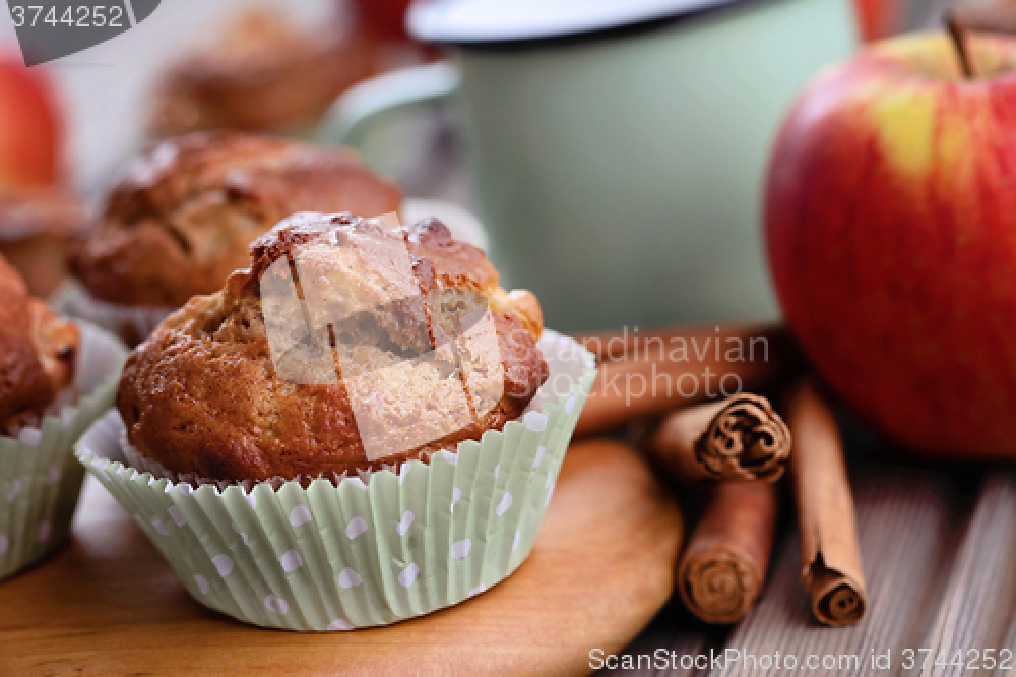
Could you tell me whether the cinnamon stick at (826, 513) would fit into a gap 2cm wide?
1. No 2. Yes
2
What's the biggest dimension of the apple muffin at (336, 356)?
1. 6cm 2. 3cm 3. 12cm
1
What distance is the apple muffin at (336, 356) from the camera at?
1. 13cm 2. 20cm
2
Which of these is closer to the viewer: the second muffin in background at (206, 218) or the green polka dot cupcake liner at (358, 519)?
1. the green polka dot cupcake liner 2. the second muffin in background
1
